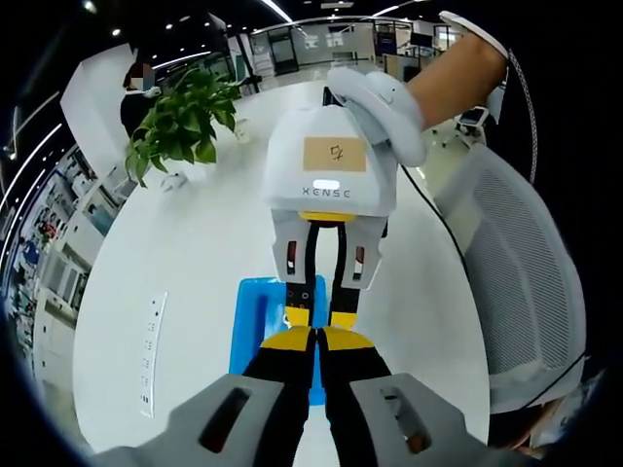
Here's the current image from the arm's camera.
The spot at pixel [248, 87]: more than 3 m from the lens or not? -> Nope
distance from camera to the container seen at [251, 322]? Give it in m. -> Approximately 0.275 m
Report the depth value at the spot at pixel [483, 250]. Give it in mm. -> Approximately 283 mm
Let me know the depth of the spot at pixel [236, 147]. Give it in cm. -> Approximately 67.6 cm
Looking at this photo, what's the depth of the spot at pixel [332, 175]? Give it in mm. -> Approximately 79 mm
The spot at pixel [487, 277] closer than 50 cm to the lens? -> Yep
